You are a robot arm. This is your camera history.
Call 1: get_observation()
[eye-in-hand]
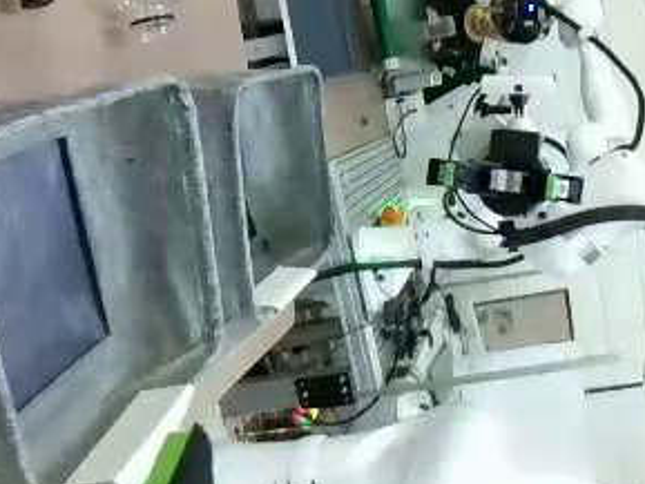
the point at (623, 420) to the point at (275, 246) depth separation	189 cm
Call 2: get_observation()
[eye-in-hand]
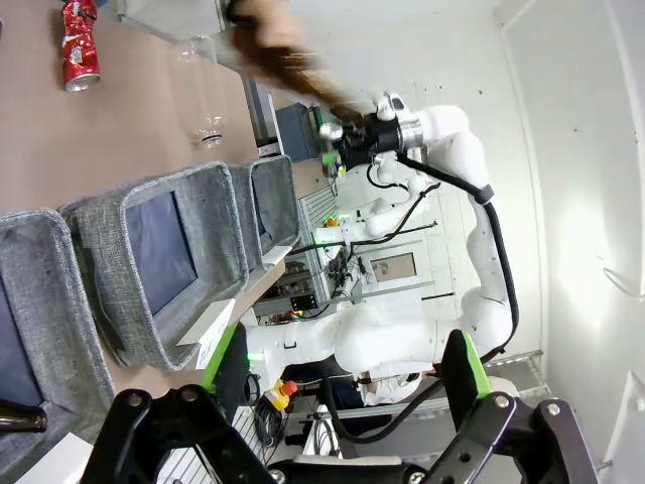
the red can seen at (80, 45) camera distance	34 cm
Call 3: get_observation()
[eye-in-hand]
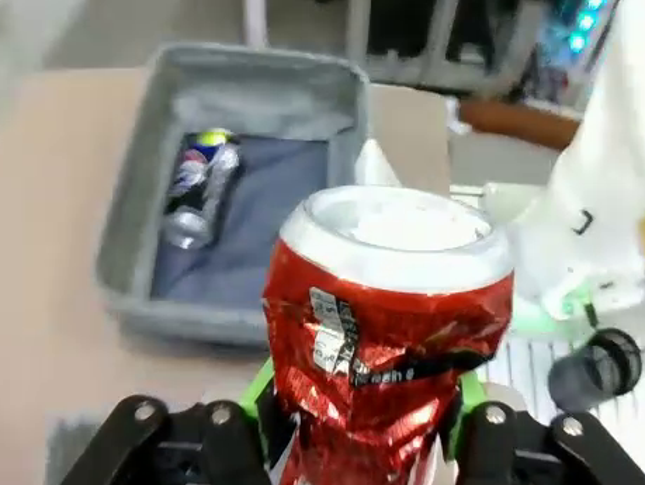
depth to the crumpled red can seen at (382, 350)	10 cm
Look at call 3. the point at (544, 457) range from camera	10 cm
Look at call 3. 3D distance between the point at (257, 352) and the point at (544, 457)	37 cm
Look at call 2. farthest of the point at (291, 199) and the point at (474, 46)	the point at (474, 46)
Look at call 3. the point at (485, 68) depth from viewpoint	171 cm
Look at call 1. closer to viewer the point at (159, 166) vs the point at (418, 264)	the point at (159, 166)
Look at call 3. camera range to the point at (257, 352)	45 cm
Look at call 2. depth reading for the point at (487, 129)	265 cm
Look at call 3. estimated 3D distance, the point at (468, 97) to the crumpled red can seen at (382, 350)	187 cm
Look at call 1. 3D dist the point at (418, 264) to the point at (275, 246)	109 cm
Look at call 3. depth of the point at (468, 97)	180 cm
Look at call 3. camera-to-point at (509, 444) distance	9 cm
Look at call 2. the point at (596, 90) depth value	151 cm
